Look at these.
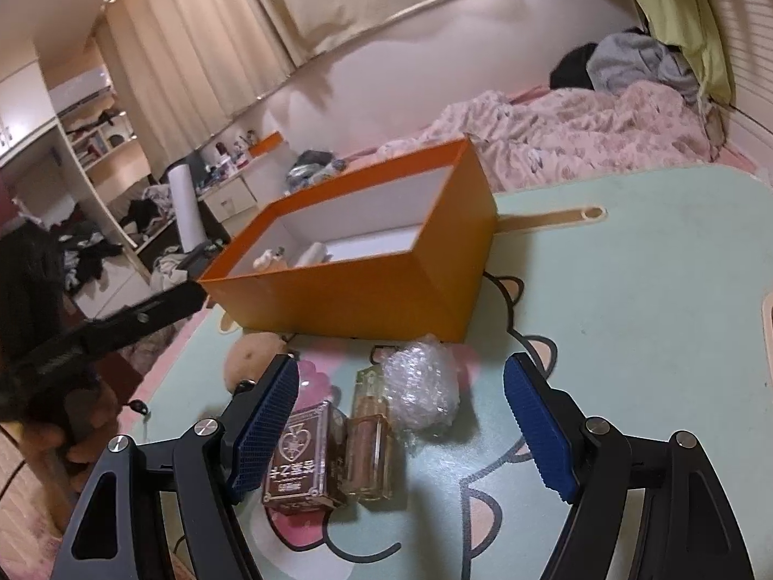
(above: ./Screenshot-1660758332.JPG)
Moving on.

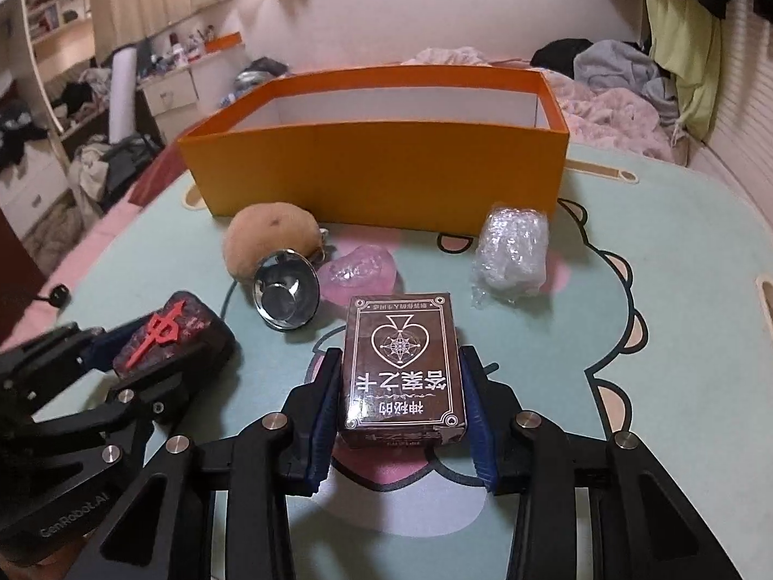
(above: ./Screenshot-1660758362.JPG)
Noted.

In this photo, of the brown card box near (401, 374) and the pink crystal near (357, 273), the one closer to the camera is the brown card box.
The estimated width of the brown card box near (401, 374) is 38 millimetres.
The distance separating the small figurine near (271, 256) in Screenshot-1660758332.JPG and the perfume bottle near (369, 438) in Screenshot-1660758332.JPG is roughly 224 millimetres.
